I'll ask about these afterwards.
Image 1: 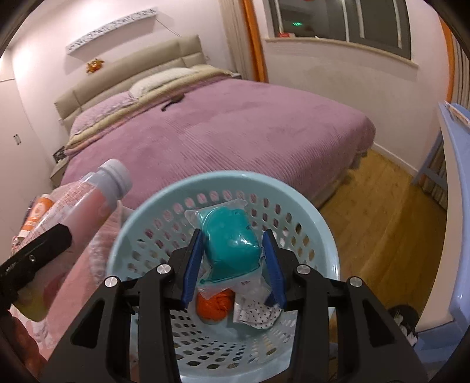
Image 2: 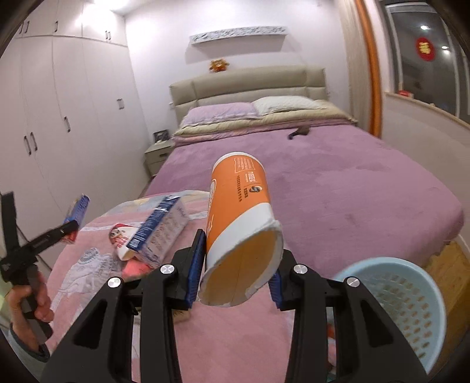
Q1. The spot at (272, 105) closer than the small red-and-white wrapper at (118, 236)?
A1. no

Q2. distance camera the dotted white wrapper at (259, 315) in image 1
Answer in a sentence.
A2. I'd estimate 288 mm.

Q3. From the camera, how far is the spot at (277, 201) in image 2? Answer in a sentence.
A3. That's 665 mm.

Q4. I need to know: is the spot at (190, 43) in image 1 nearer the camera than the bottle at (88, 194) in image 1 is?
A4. no

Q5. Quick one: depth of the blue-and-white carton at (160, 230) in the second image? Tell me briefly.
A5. Roughly 279 mm from the viewpoint.

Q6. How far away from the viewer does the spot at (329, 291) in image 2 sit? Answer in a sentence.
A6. It's about 64 mm away.

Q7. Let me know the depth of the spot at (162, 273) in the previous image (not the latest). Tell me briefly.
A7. Around 76 mm.

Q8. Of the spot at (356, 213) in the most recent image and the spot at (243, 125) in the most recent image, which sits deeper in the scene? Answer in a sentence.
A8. The spot at (243, 125) in the most recent image is further away.

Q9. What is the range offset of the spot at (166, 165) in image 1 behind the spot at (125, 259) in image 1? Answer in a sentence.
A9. It's 416 mm deeper.

